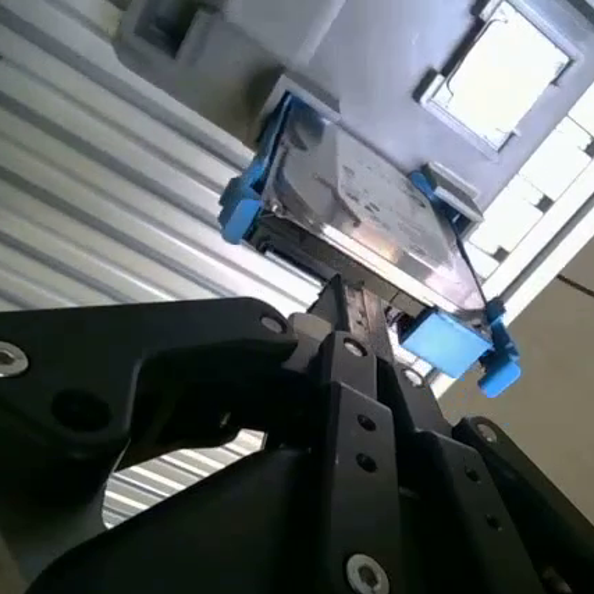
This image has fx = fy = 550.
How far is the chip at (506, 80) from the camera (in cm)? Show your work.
Physical size ~ 4.3 cm
Edges: (469, 51), (536, 104)
Size in the image = sqrt((536 - 469)**2 + (104 - 51)**2) = 85 px
Distance from the camera = focal length * physical size / size in the image = 550 * 4.3 / 85 = 27.8 cm
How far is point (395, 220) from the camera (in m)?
0.222
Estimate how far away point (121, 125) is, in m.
0.303
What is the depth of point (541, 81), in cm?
27.2
